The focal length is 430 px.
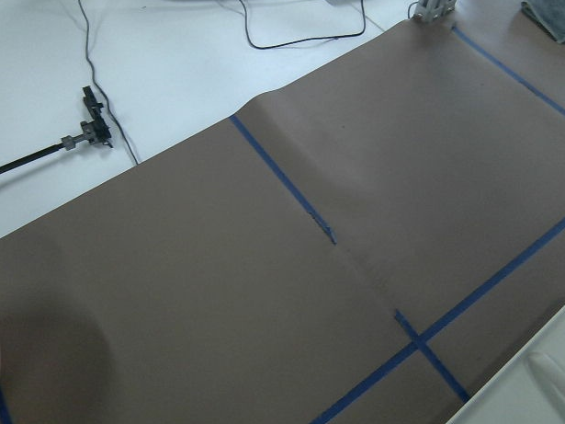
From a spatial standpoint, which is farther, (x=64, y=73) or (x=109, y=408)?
(x=64, y=73)

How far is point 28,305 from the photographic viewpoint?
493 millimetres

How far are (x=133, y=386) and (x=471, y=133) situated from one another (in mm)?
542

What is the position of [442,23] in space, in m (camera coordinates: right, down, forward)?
(0.269, -0.317, 0.723)

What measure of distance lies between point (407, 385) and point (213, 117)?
45.2cm

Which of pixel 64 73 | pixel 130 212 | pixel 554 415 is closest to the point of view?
pixel 554 415

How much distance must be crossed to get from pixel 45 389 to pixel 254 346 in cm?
22.5

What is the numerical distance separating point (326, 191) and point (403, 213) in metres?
0.102

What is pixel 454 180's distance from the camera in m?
0.570

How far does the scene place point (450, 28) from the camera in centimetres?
71.5

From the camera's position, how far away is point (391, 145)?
0.600m

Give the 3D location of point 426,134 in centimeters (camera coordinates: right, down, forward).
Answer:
(20.4, -11.0, 60.9)

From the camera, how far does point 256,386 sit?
1.474 ft

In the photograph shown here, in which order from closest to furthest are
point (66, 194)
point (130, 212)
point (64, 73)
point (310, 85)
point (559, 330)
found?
point (559, 330)
point (130, 212)
point (66, 194)
point (310, 85)
point (64, 73)

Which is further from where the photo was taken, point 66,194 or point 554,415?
point 66,194

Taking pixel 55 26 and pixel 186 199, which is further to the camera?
pixel 55 26

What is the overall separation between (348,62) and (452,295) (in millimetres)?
394

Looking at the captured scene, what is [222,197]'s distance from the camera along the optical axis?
561 mm

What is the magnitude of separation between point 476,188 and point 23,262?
581mm

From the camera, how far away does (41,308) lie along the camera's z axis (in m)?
0.491

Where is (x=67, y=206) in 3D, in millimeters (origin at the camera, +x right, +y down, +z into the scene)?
(-281, -7, 556)

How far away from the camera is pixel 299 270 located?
1.677 ft

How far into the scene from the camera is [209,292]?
1.639 ft
